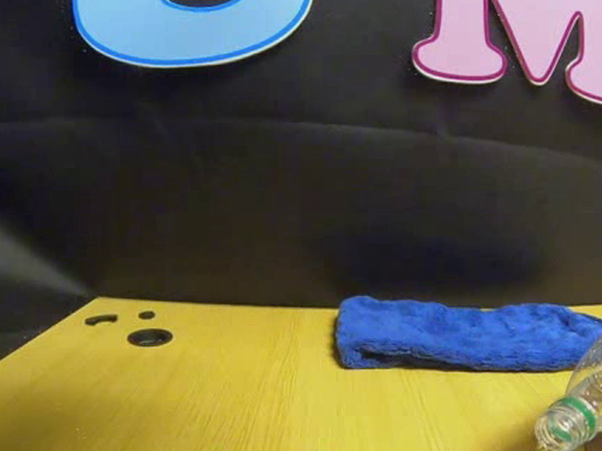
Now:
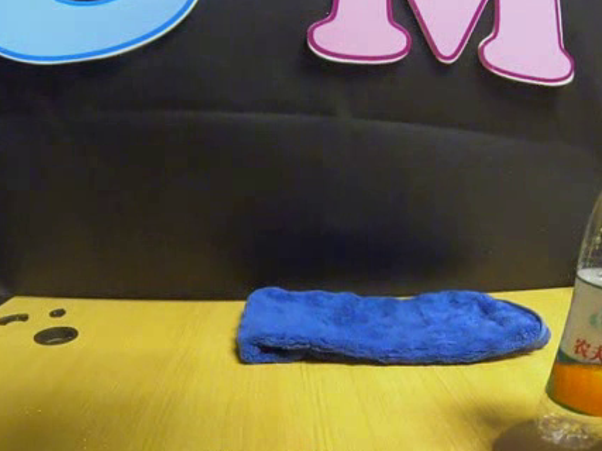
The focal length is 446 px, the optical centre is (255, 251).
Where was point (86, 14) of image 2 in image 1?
[196, 20]
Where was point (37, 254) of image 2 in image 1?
[124, 256]
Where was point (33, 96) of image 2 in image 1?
[134, 99]
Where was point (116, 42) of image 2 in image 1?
[227, 50]
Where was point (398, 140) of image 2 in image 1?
[491, 157]
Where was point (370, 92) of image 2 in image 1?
[467, 110]
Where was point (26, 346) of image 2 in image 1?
[117, 346]
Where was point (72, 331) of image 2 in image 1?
[166, 334]
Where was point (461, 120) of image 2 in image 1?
[549, 140]
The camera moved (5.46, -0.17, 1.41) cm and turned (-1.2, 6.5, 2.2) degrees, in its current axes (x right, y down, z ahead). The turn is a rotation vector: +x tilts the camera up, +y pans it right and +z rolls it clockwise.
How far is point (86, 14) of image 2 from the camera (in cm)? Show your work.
In image 1: (196, 20)
Lens distortion: too large to triangulate
Estimated depth: about 37.3 cm
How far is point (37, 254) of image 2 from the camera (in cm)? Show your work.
In image 1: (124, 256)
Lens distortion: too large to triangulate
Estimated depth: about 54.1 cm
